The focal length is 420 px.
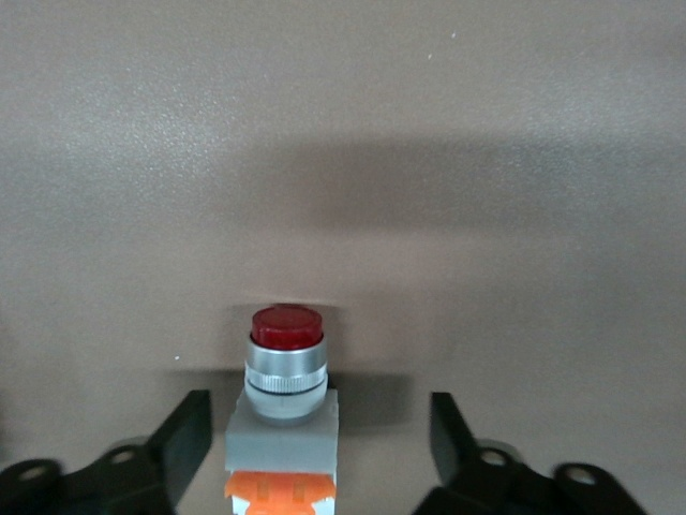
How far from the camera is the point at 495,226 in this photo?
149mm

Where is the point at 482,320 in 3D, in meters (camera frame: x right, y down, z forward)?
(0.052, 0.022, 0.157)

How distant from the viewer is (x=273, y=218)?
145mm

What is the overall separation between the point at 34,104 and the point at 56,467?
0.361 feet

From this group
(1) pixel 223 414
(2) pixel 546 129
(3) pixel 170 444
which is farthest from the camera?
(1) pixel 223 414

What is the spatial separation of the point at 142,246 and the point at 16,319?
0.180 ft

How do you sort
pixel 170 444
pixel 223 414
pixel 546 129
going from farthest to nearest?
pixel 223 414, pixel 546 129, pixel 170 444

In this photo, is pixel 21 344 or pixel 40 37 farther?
pixel 21 344

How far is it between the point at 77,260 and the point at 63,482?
74 millimetres

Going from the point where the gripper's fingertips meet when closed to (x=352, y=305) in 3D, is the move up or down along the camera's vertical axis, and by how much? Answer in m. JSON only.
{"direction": "up", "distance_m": 0.046}

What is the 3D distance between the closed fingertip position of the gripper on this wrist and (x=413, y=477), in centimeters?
4.8

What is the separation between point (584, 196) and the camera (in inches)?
5.80

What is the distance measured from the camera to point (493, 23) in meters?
0.13

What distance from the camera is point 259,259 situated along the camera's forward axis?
0.15 m

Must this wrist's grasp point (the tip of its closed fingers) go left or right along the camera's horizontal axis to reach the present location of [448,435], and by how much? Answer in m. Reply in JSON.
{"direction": "right", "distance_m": 0.041}

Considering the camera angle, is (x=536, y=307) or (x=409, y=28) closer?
(x=409, y=28)

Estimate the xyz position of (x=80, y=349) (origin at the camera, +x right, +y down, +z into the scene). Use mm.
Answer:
(-99, 32, 153)

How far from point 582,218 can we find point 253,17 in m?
0.13

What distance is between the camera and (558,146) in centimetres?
14.3

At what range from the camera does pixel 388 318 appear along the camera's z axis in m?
0.15

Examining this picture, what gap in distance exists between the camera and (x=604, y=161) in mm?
145

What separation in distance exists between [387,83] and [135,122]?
84 millimetres

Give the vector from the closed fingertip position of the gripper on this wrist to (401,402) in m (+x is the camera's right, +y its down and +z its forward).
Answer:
(0.032, -0.007, 0.000)

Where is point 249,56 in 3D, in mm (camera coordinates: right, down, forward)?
(-31, -66, 132)

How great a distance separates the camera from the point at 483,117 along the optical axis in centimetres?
14.0

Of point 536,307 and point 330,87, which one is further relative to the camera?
point 536,307

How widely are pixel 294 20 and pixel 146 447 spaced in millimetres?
135
